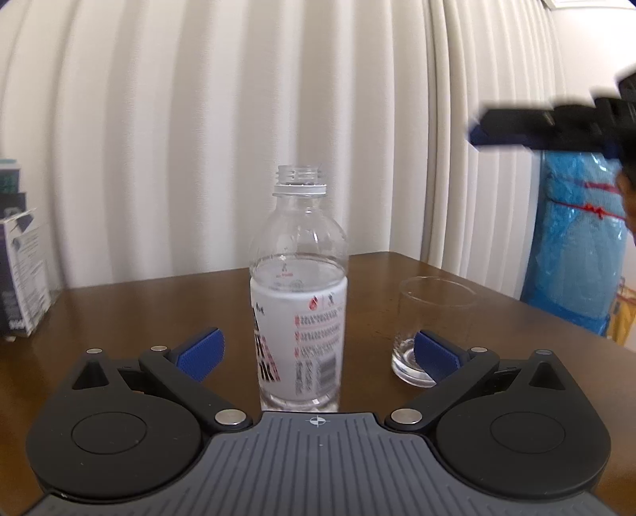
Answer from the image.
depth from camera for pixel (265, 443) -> 0.054 meters.
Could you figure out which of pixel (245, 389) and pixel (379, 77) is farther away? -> Pixel (379, 77).
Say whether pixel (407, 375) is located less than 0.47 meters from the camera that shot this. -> Yes.
